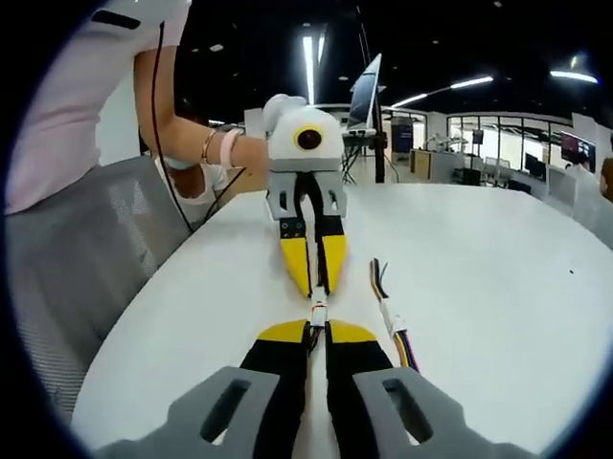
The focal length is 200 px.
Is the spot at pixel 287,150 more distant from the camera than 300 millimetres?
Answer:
no
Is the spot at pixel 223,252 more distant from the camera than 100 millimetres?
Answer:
yes
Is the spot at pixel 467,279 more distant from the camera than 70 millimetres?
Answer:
yes
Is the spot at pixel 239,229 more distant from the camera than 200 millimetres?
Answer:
yes
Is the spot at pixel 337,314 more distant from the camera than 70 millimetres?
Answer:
yes
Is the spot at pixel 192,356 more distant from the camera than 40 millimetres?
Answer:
yes
